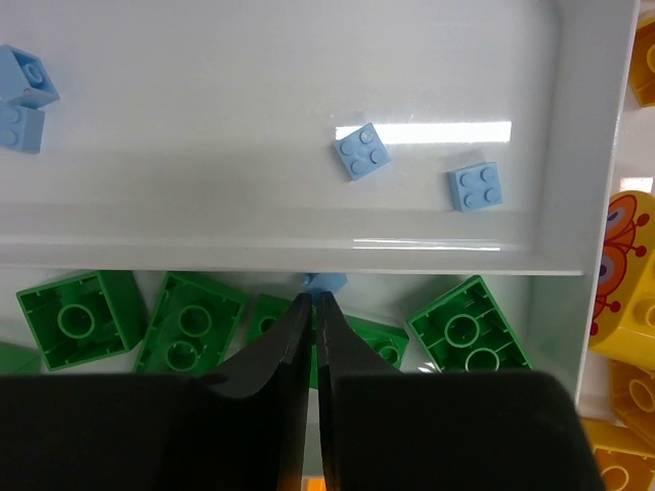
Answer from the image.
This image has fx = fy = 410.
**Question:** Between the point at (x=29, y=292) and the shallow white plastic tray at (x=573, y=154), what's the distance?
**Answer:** Around 20.0 centimetres

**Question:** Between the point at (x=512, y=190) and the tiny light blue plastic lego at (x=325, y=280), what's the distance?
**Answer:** Around 8.4 centimetres

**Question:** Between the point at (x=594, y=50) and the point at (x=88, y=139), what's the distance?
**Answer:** Around 18.4 centimetres

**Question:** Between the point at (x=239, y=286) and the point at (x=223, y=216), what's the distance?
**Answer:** Around 3.0 centimetres

